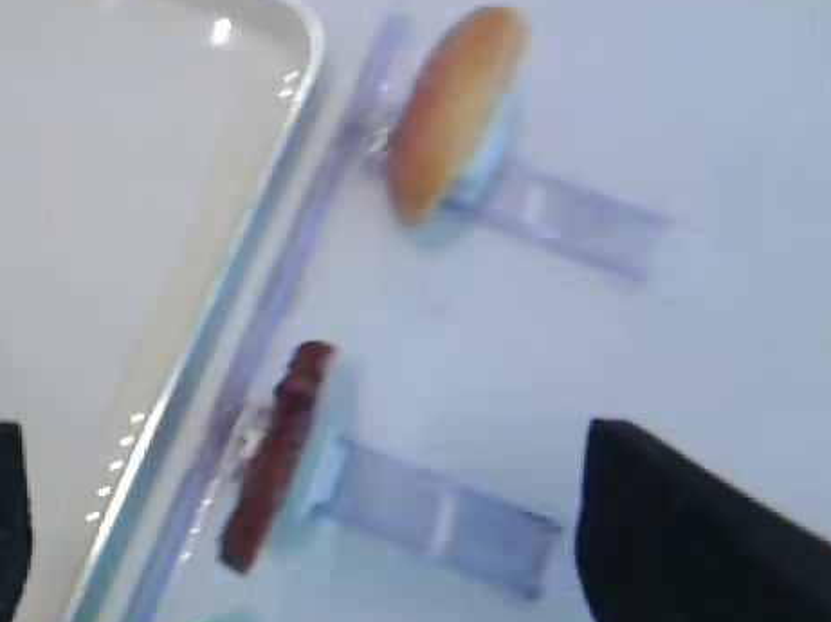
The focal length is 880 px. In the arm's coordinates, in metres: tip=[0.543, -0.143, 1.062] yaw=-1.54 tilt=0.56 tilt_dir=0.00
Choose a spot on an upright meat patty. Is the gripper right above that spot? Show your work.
Upright meat patty: at (280, 449)
Going straight down, the gripper lands at: (287, 463)
Gap right in the picture ≈ -0.003 m
Gap up in the picture ≈ 0.004 m
Picture right, in the arm's axes = (cos(yaw), sin(yaw)) = (cos(-1.54), sin(-1.54)) = (0.031, -1.000)
Picture up, in the arm's axes = (-sin(yaw), cos(yaw)) = (1.000, 0.031)
Move = gap right × picture right + gap up × picture up = -0.003 × (0.031, -1.000) + 0.004 × (1.000, 0.031) = (0.004, 0.003) m
Target = tip + move = (0.543, -0.143) + (0.004, 0.003) = (0.547, -0.140) m
Length of the move = √(0.004² + 0.003²) = 0.005 m
Lined up (within 0.02 m)? 0.005 < 0.02, so yes
